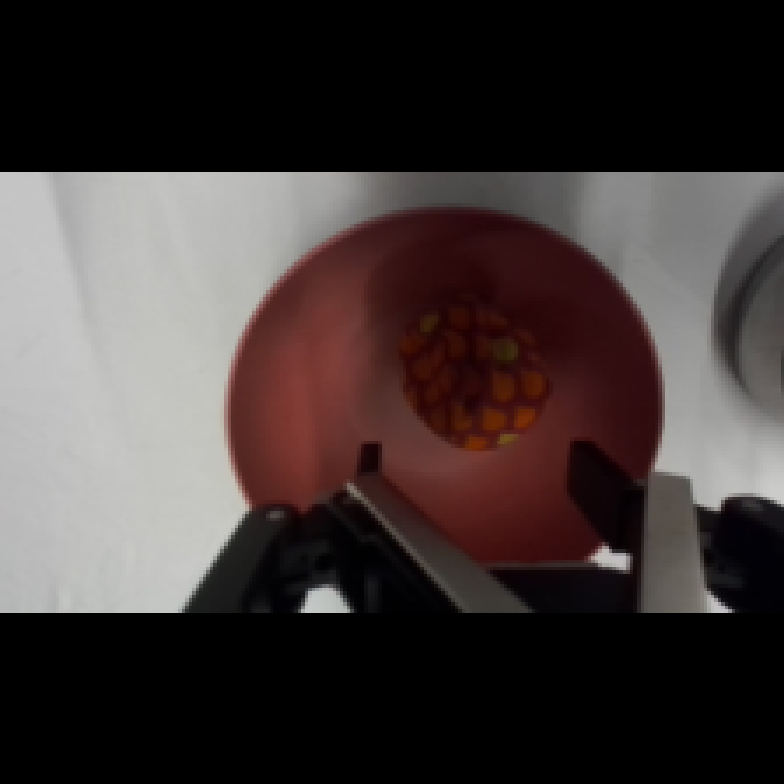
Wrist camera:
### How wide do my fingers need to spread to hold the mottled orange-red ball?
approx. 73 millimeters

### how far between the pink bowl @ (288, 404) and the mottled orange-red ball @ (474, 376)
approx. 90 millimeters

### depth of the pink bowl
approx. 203 millimeters

